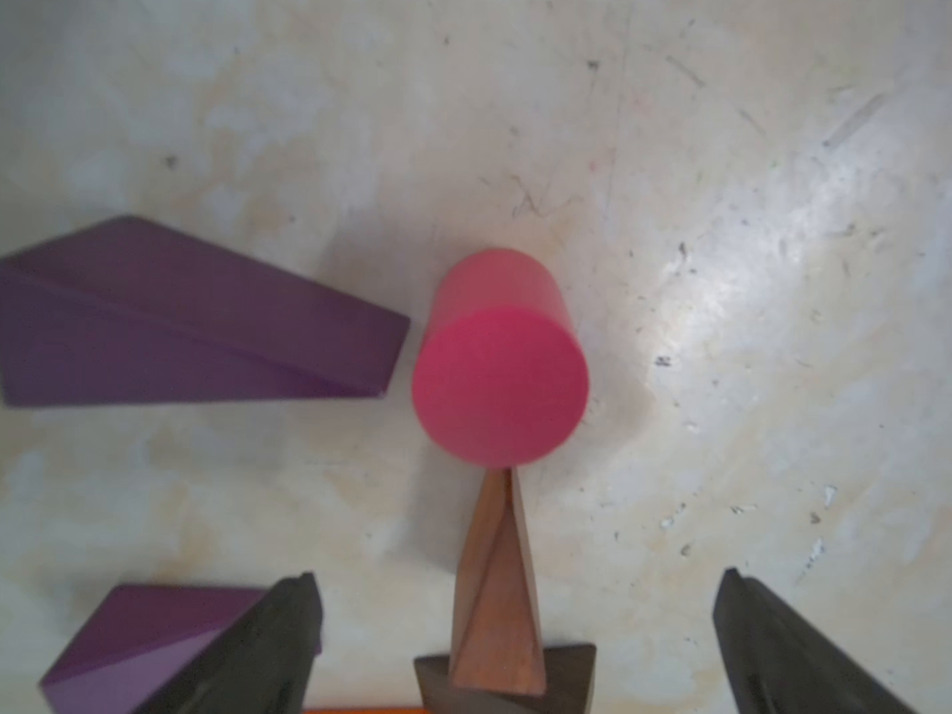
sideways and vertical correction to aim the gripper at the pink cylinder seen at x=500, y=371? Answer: 0.1 cm left; 5.1 cm up
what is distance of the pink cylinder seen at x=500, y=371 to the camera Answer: about 7.1 cm
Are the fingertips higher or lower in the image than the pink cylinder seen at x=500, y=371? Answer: lower
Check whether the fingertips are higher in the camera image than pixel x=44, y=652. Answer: yes
